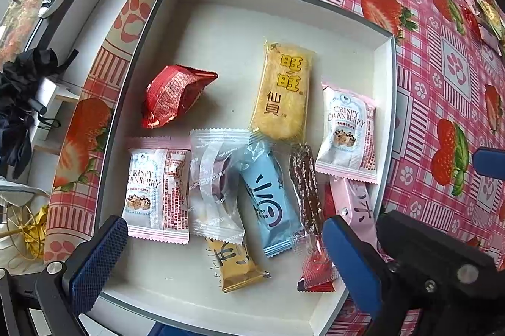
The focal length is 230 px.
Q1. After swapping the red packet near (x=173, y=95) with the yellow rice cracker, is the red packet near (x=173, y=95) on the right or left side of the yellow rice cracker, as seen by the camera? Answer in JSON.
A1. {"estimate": "right"}

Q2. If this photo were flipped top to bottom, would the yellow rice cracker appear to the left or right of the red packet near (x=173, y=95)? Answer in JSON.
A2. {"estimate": "right"}

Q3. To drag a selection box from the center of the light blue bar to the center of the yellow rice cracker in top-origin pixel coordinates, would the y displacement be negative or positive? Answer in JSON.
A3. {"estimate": "negative"}

